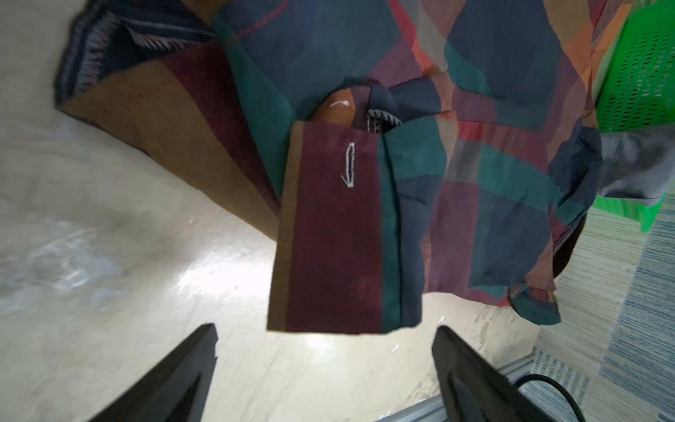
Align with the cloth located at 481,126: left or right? Going by the photo, right.
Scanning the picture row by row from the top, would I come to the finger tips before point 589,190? No.
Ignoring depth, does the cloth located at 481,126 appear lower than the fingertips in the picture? No.
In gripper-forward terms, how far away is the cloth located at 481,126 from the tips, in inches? The cloth located at 481,126 is 5.6 inches ahead.
